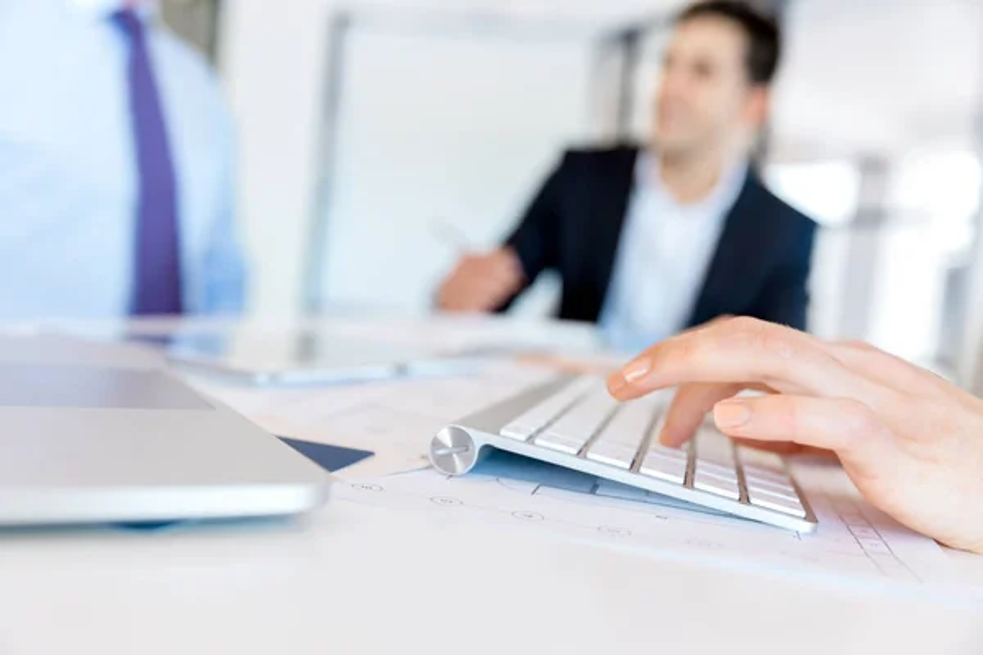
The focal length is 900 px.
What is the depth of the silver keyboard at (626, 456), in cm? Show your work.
Edges: (430, 442), (808, 502)
Actual size ≈ 18.6 cm
Apparent size = √((808 - 430)² + (502 - 442)²) = 383 px
Depth = focal length × actual size / apparent size = 900 × 18.6 / 383 = 43.7 cm
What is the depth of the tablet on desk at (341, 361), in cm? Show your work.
Edges: (166, 355), (480, 363)
Actual size ≈ 28.3 cm
Apparent size = √((480 - 166)² + (363 - 355)²) = 314 px
Depth = focal length × actual size / apparent size = 900 × 28.3 / 314 = 81.1 cm
